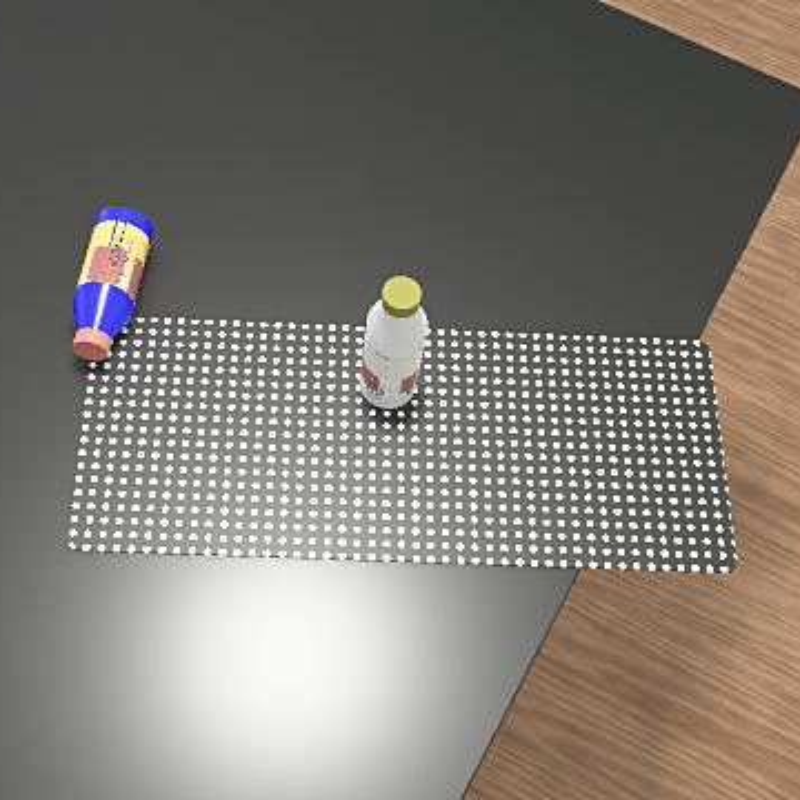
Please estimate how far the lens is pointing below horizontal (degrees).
61
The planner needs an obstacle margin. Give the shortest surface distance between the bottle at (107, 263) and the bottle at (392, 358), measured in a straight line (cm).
20.0
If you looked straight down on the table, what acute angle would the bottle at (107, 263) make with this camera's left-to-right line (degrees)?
82
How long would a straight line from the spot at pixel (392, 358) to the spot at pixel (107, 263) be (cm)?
26.0
